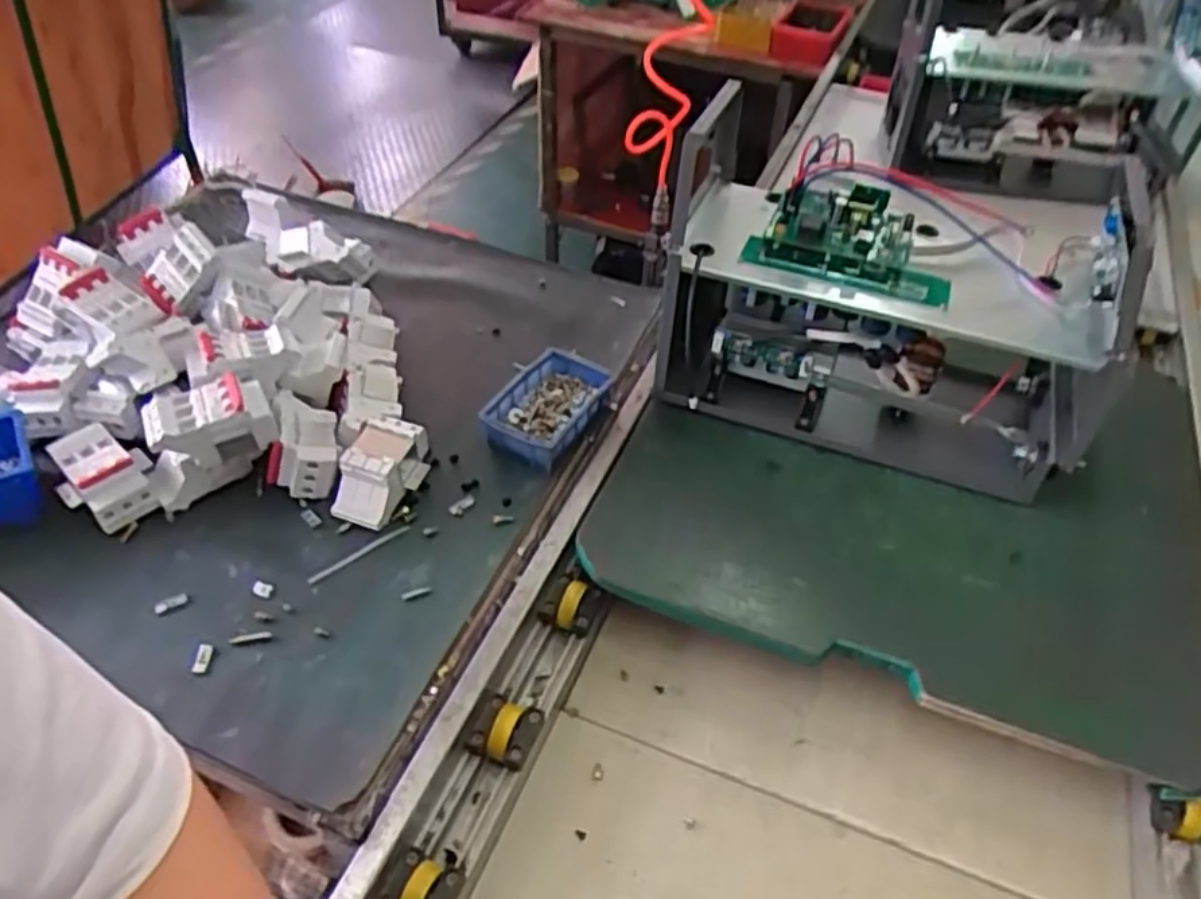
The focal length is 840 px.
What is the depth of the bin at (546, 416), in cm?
92.6
